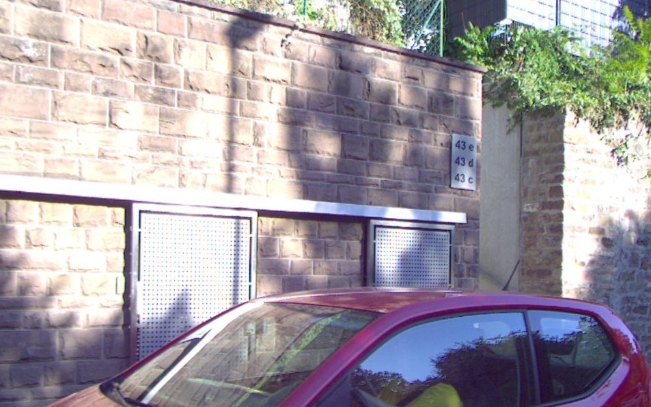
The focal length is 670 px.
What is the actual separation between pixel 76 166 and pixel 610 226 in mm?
7278

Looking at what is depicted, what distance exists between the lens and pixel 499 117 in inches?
396

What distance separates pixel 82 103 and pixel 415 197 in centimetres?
381

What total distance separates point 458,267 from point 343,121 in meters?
2.24

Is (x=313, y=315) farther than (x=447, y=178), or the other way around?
(x=447, y=178)

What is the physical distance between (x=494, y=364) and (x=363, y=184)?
435 cm

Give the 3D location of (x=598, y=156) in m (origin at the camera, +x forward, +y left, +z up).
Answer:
(9.63, -3.67, 0.59)

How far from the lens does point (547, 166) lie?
9.33 m

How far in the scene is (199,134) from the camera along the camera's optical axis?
6.22m

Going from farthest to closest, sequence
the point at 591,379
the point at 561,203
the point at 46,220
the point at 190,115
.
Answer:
the point at 561,203 → the point at 190,115 → the point at 46,220 → the point at 591,379

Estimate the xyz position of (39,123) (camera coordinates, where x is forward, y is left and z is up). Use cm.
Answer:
(538, 234, 63)

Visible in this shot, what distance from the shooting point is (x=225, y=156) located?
6383 millimetres

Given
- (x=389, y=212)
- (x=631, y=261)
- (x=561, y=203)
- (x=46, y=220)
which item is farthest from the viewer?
(x=631, y=261)

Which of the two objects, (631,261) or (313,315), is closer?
(313,315)

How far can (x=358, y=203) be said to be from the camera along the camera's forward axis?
7.14m

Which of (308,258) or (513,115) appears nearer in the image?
(308,258)

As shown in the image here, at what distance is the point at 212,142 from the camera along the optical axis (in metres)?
6.34

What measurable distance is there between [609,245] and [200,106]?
20.4 feet

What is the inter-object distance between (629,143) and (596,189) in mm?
823

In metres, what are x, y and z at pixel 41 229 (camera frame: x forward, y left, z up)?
(5.36, 2.34, -0.20)

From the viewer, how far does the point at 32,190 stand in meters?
5.34

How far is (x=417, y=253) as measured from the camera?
25.0ft

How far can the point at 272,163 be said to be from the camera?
6710mm
